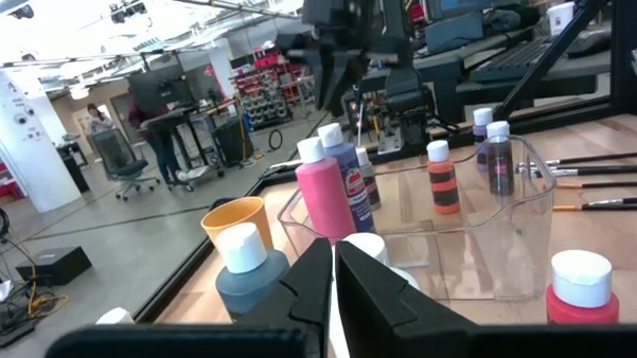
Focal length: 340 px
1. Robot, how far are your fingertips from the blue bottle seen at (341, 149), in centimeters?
29.5
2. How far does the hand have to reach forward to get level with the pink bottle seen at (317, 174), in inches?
9.1
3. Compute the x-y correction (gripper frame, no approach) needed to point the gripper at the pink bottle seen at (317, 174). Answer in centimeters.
0.5 to the right / 4.2 down
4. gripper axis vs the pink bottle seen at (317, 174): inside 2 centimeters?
no
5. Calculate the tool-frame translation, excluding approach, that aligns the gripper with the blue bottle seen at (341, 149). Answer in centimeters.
3.6 to the right / 3.1 down
